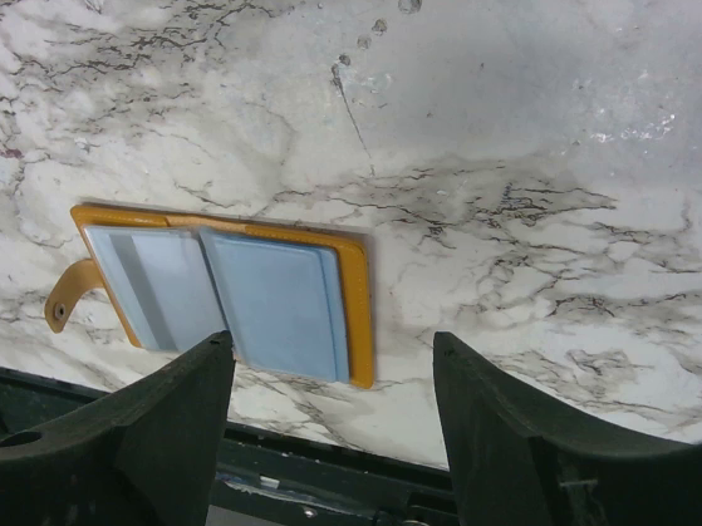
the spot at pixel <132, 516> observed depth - 0.079 metres
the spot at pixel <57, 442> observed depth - 0.070 metres
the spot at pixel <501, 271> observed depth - 0.212 metres
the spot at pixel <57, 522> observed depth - 0.059 metres
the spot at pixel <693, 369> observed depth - 0.215 metres
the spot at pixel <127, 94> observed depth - 0.209 metres
